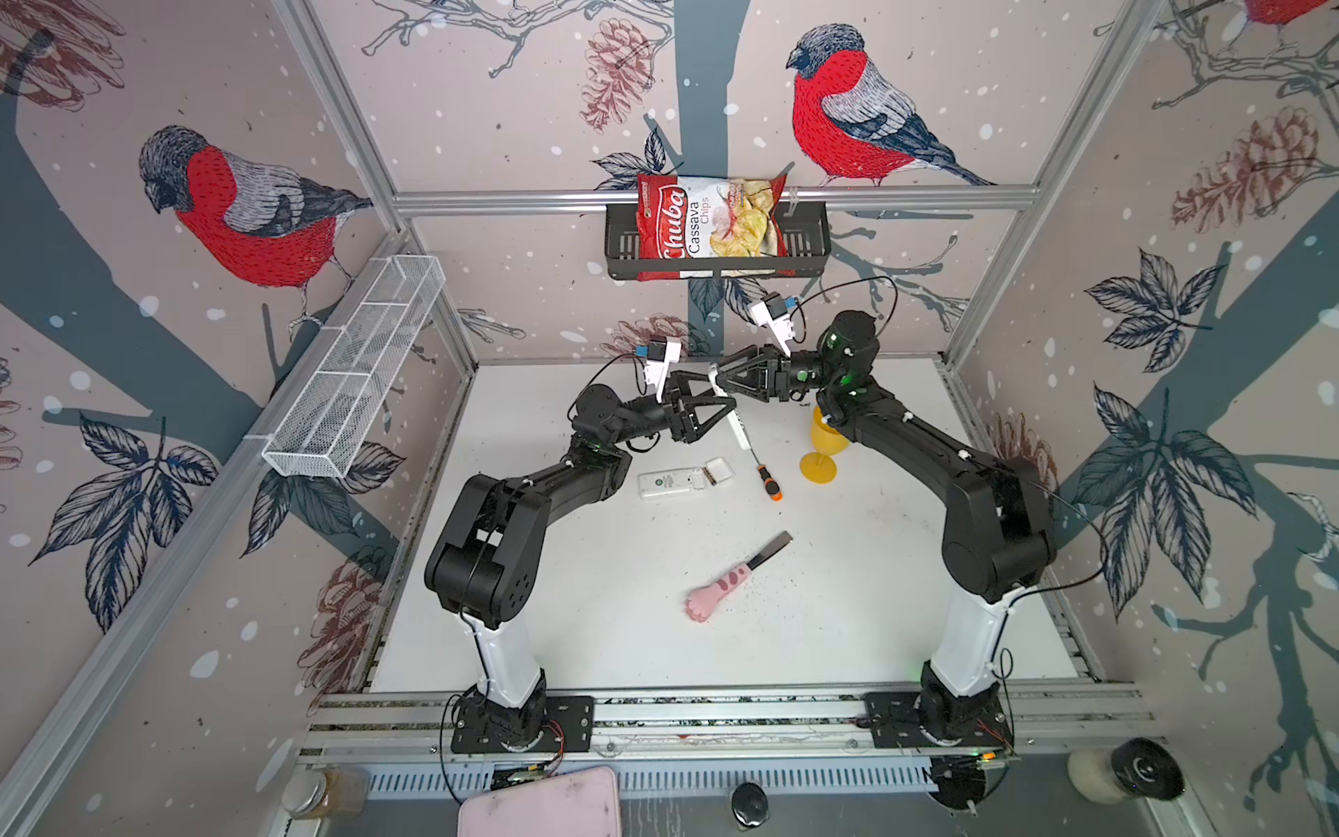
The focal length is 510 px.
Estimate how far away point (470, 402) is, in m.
1.164
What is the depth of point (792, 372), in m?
0.710
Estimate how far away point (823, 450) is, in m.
0.964
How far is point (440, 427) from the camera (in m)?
1.178
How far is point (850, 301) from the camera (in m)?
1.172
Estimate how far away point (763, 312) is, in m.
0.708
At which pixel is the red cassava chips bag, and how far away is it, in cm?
(689, 228), 88.8 cm
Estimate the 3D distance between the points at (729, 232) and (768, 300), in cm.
25.0
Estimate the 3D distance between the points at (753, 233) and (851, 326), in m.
0.303
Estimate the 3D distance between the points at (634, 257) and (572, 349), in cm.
38.7
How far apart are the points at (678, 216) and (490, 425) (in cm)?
60.4
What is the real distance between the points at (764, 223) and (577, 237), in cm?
38.8
